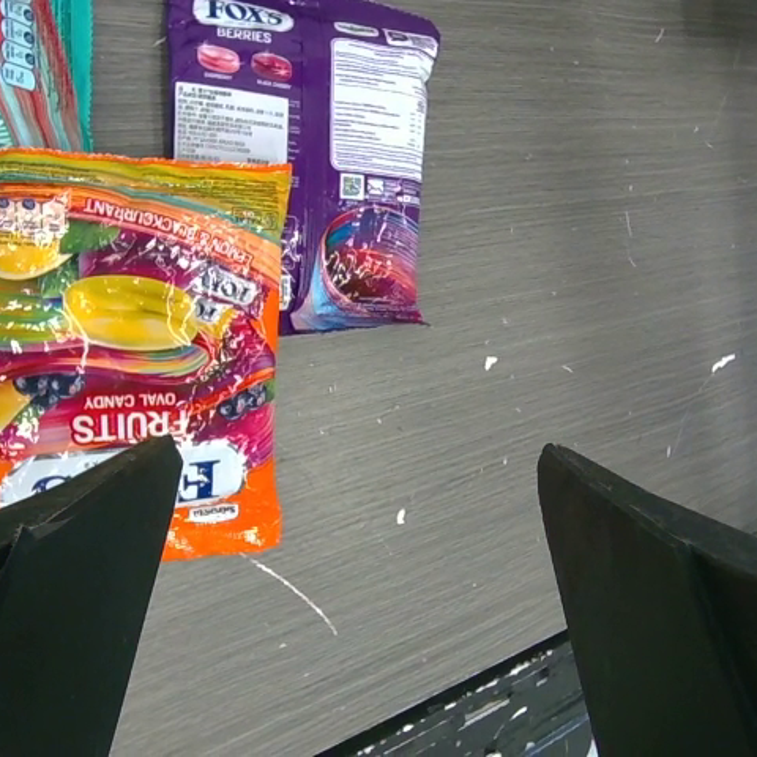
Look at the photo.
The horizontal direction the orange-yellow packet at (114,300) must move in the image to reach the purple packet at (313,85) is right.
the on-screen vertical direction for getting the purple packet at (313,85) to the orange-yellow packet at (114,300) is down
